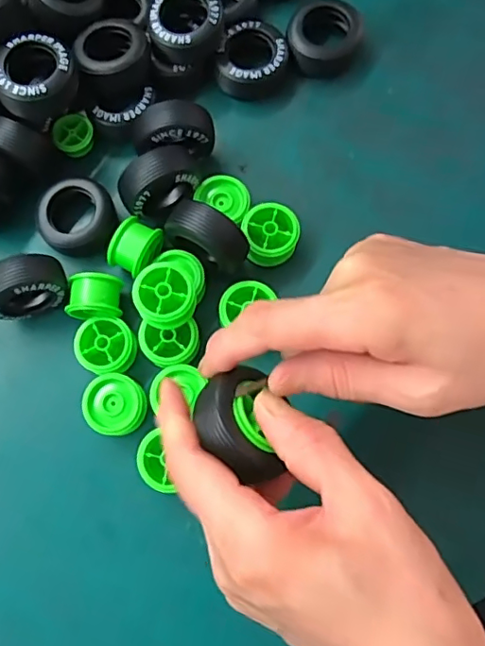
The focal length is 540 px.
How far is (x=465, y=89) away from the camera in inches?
14.82

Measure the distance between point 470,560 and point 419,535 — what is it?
0.128 meters

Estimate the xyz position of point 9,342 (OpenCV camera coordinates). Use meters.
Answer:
(-0.150, 0.012, 0.332)

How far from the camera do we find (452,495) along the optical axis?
0.325m

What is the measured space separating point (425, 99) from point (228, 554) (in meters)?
0.314

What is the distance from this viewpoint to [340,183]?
35.7 cm

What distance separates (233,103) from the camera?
1.207 ft

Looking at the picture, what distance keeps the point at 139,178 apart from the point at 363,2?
207 mm

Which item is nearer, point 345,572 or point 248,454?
point 345,572

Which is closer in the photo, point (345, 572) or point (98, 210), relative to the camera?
point (345, 572)

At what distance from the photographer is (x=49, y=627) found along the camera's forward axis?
0.956 ft

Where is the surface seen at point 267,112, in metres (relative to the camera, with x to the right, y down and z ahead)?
(0.015, -0.143, 0.367)

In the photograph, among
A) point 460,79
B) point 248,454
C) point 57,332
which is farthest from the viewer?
point 460,79

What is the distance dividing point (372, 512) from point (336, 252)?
0.585 feet

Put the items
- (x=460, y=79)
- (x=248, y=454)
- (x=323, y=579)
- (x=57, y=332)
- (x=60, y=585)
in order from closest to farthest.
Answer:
1. (x=323, y=579)
2. (x=248, y=454)
3. (x=60, y=585)
4. (x=57, y=332)
5. (x=460, y=79)

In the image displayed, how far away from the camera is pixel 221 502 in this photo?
20.7cm

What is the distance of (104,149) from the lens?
0.357 m

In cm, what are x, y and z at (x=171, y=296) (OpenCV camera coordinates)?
(-4.0, -1.5, 29.3)

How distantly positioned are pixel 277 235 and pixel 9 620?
0.264m

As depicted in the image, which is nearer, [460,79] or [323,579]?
[323,579]

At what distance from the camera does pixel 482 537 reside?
12.55 inches

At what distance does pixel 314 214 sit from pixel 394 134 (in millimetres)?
76

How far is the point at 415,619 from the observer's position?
0.193 m
